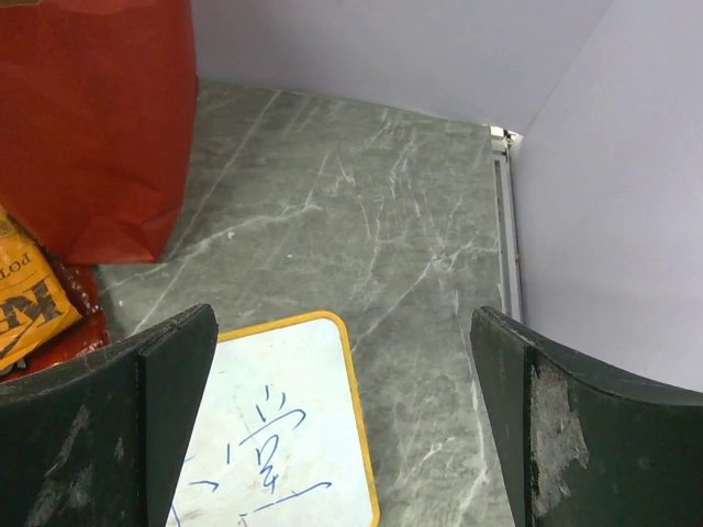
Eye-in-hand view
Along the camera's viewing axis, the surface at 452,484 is 43.1 cm out.
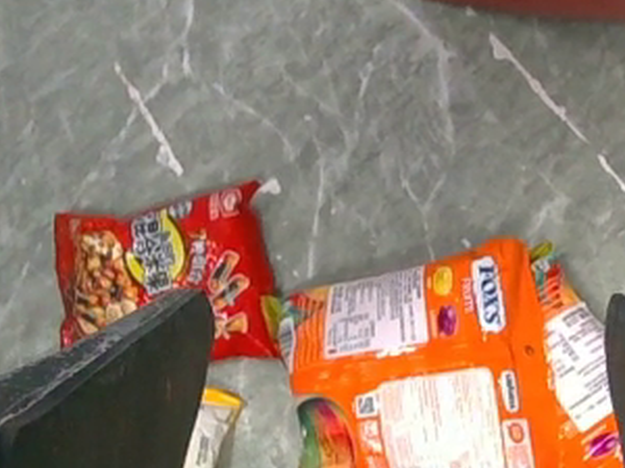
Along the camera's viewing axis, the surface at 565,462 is 42.1 cm out.
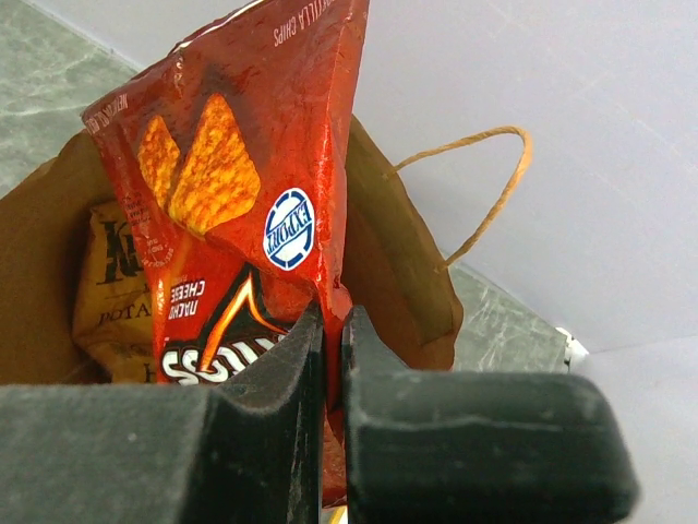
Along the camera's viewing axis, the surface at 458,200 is 53.5 cm out.
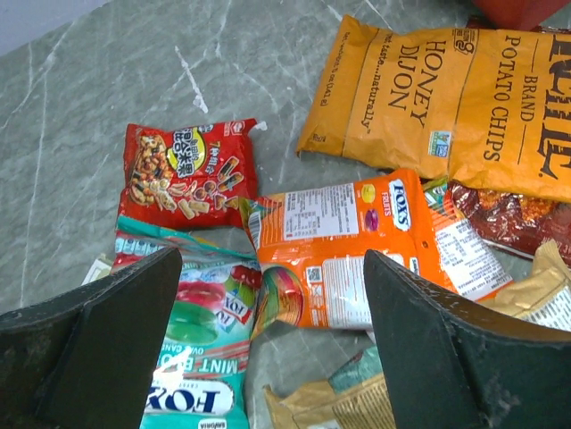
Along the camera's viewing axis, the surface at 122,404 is 10.1 cm out.
